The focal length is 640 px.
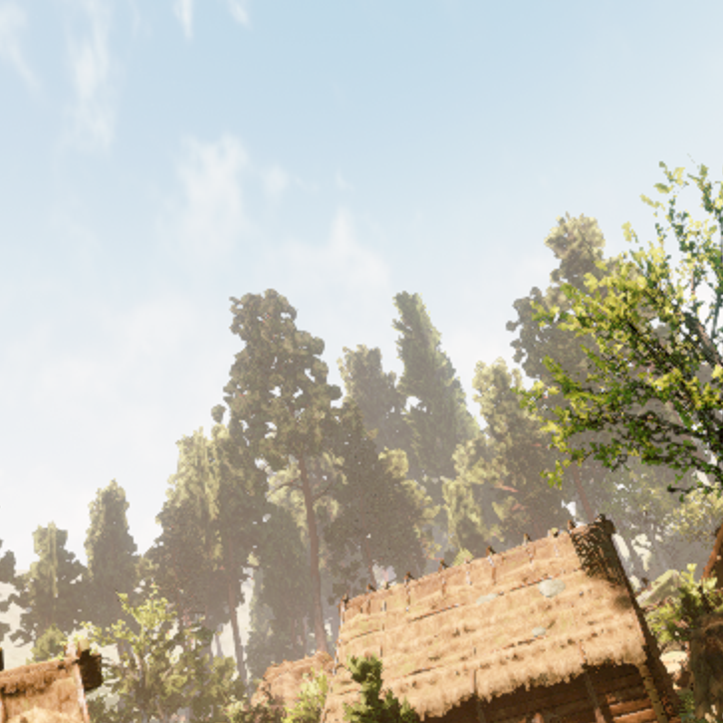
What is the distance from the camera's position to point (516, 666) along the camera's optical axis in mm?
22706

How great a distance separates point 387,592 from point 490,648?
20.5 feet

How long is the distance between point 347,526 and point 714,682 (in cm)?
5890

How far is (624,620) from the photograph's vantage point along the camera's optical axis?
21933 millimetres

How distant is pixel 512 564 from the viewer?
88.8 ft

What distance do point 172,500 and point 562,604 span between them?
2587 inches

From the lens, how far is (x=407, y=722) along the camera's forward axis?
2205 cm

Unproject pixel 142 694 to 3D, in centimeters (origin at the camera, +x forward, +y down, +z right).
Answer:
(4852, 2406, -1554)

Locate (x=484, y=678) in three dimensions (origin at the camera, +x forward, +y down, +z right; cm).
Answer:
(2295, 1132, 459)

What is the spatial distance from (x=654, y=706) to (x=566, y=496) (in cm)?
5998

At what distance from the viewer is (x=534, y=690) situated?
73.4ft

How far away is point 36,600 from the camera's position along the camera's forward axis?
3052 inches

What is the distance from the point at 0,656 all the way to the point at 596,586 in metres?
19.5

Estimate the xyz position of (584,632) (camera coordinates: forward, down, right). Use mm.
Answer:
(22320, 9556, 8040)

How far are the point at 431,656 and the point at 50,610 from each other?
214 ft

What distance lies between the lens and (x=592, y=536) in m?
26.2

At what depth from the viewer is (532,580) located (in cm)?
2565

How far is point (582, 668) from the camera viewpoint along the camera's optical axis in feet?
70.2
